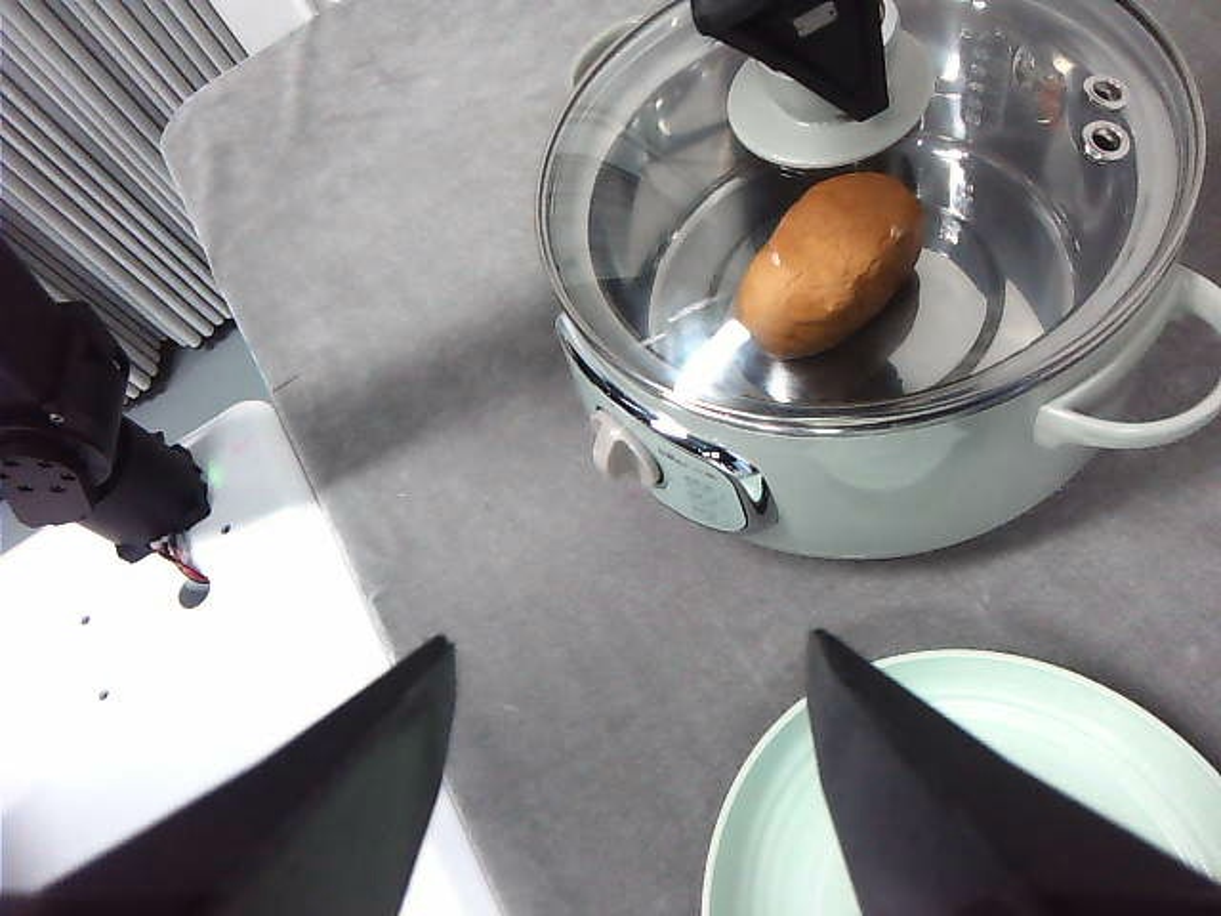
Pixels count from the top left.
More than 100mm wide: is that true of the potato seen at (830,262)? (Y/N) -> N.
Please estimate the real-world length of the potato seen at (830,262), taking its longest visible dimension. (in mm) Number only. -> 88
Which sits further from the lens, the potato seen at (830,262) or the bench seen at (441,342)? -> bench
